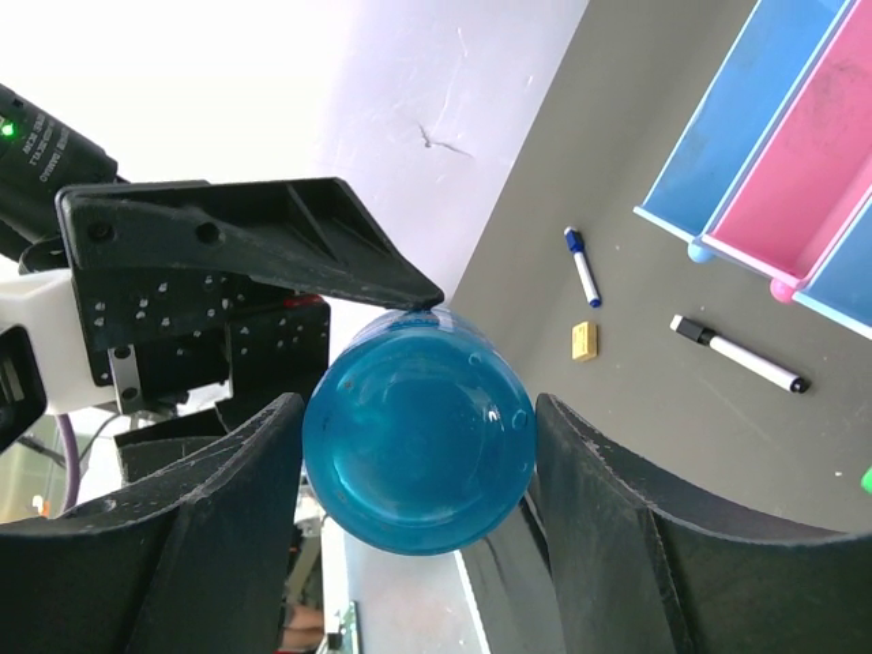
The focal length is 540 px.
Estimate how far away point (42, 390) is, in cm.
19.9
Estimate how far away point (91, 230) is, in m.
0.17
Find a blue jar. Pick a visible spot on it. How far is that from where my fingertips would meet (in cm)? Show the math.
Where the fingertips would meet: at (422, 404), depth ~ 14.9 cm
Blue jar: at (418, 423), depth ~ 14.1 cm
Forward = object depth - fingertip depth = 14.1 - 14.9 = -0.8 cm
Right of the fingertips ~ -0.1 cm
Down from the fingertips ~ 0.4 cm
Distance = sqrt(forward**2 + right**2 + down**2) = sqrt((-0.8)**2 + (-0.1)**2 + 0.4**2) = 0.9 cm
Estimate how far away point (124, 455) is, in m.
0.21
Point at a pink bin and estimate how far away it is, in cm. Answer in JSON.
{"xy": [804, 191], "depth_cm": 31.7}
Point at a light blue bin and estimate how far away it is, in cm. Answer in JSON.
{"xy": [780, 44], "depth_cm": 34.5}
